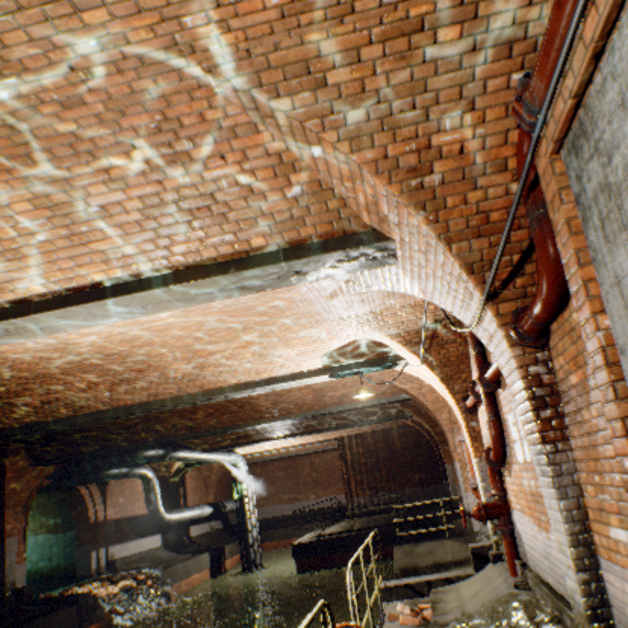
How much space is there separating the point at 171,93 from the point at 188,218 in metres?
1.16

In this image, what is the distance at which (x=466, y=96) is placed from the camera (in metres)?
3.35

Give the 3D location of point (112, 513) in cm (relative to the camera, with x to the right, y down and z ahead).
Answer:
(-827, 840, 2012)

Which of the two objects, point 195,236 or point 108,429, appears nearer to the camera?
point 195,236

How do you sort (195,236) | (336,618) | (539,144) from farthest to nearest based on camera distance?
(336,618) > (195,236) > (539,144)

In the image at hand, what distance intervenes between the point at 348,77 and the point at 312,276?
2095mm

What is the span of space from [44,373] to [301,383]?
443cm

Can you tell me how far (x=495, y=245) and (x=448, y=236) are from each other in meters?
0.39

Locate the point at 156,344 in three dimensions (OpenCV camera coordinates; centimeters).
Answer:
(-241, 53, 783)

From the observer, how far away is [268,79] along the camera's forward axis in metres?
3.25

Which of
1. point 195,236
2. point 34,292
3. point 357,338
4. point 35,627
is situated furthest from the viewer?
point 35,627

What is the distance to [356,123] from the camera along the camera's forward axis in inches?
137

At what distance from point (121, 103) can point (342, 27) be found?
4.78ft

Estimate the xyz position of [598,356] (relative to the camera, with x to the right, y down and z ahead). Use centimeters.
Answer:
(155, 23, 248)

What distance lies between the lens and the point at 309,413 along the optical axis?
46.7 ft

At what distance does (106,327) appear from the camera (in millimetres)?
6519

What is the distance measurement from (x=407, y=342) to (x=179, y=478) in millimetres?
20763

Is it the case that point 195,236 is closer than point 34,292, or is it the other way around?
point 195,236

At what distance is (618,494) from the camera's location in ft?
9.31

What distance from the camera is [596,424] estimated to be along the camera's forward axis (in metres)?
3.04

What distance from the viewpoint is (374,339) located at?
28.3 feet

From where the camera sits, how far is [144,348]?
26.1 ft

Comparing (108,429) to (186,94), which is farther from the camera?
(108,429)
